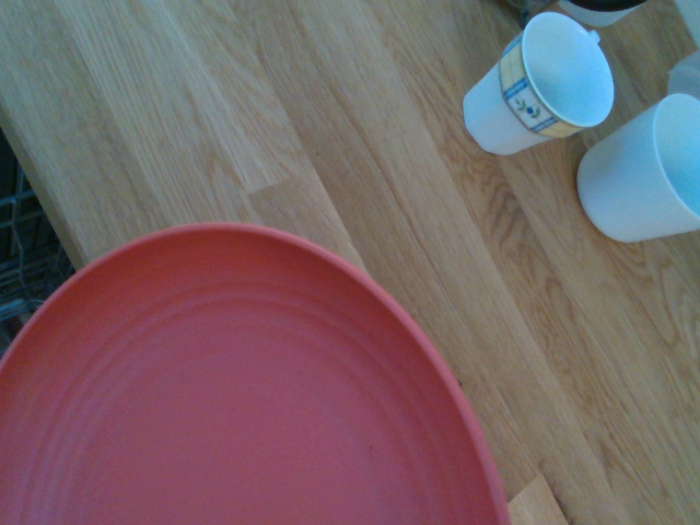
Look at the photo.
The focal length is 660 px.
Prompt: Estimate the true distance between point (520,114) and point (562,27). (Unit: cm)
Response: 7 centimeters.

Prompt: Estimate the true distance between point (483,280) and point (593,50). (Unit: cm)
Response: 17 centimeters.

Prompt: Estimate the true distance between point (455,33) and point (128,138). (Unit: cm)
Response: 27 centimeters.

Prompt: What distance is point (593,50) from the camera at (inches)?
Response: 18 inches.

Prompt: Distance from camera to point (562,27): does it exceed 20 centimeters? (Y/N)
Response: Y.

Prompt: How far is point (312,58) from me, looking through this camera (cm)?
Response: 44 centimeters.

